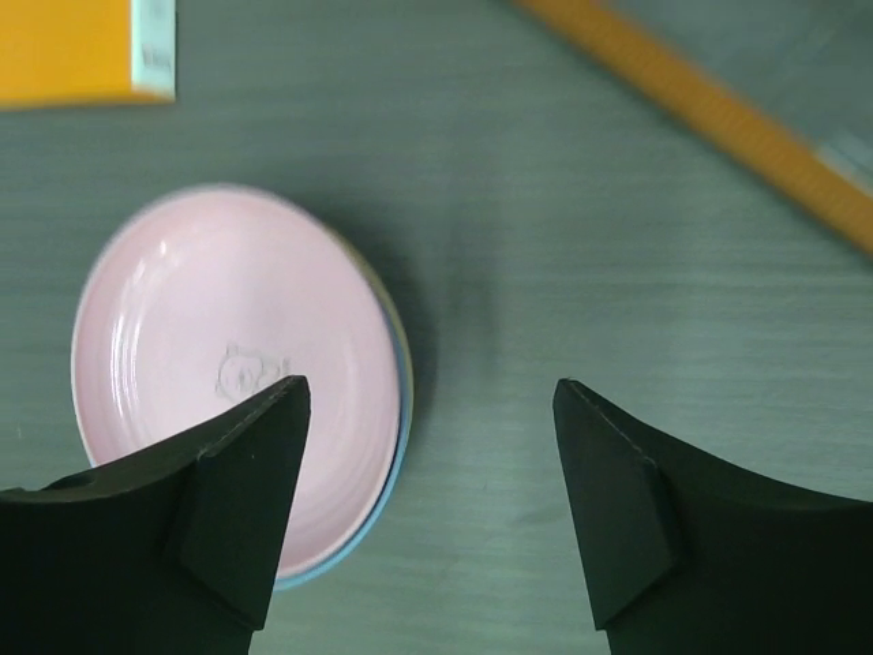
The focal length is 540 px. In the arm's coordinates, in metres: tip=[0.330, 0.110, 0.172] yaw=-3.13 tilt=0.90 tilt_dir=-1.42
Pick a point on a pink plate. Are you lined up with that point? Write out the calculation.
Pink plate: at (223, 292)
Spot straight below the gripper: (481, 361)
Gap right in the picture ≈ -0.146 m
Gap up in the picture ≈ 0.038 m
Picture right, in the arm's axes = (cos(yaw), sin(yaw)) = (cos(-3.13), sin(-3.13)) = (-1.000, -0.012)
Picture up, in the arm's axes = (-sin(yaw), cos(yaw)) = (0.012, -1.000)
Move = gap right × picture right + gap up × picture up = -0.146 × (-1.000, -0.012) + 0.038 × (0.012, -1.000) = (0.146, -0.036) m
Goal = tip + move = (0.330, 0.110) + (0.146, -0.036) = (0.476, 0.074) m
Length of the move = √(0.146² + (-0.036)²) = 0.150 m
Lined up (within 0.02 m)? 0.150 ≥ 0.02, so no
